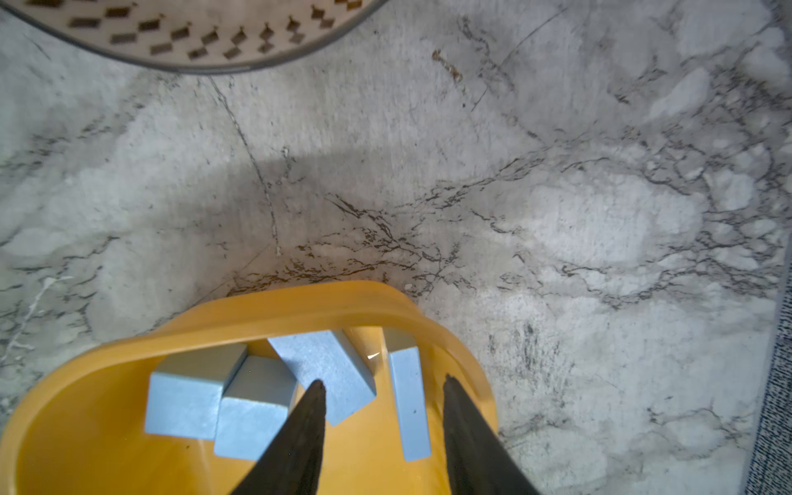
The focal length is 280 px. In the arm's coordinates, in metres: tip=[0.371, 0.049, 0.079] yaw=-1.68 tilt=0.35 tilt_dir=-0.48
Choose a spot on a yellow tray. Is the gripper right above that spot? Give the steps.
Yellow tray: at (75, 446)
Where the gripper would land: (373, 317)
Offset right in the picture ≈ -0.115 m
Offset up in the picture ≈ -0.023 m
Picture right, in the arm's axes = (cos(yaw), sin(yaw)) = (cos(-1.68), sin(-1.68)) = (-0.109, -0.994)
Picture up, in the arm's axes = (-sin(yaw), cos(yaw)) = (0.994, -0.109)
Move = offset right × picture right + offset up × picture up = -0.115 × (-0.109, -0.994) + (-0.023) × (0.994, -0.109) = (-0.010, 0.117) m
Target = tip + move = (0.371, 0.049) + (-0.010, 0.117) = (0.361, 0.166) m
Length of the move = √((-0.010)² + 0.117²) = 0.117 m
Lined up (within 0.02 m)? 0.117 ≥ 0.02, so no
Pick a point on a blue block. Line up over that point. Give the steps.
Blue block: at (317, 354)
Where the gripper would land: (373, 317)
Offset right in the picture ≈ -0.030 m
Offset up in the picture ≈ -0.009 m
Picture right, in the arm's axes = (cos(yaw), sin(yaw)) = (cos(-1.68), sin(-1.68)) = (-0.109, -0.994)
Picture up, in the arm's axes = (-sin(yaw), cos(yaw)) = (0.994, -0.109)
Move = offset right × picture right + offset up × picture up = -0.030 × (-0.109, -0.994) + (-0.009) × (0.994, -0.109) = (-0.006, 0.031) m
Target = tip + move = (0.371, 0.049) + (-0.006, 0.031) = (0.365, 0.080) m
Length of the move = √((-0.006)² + 0.031²) = 0.032 m
Lined up to begin with (within 0.02 m)? 0.032 ≥ 0.02, so no
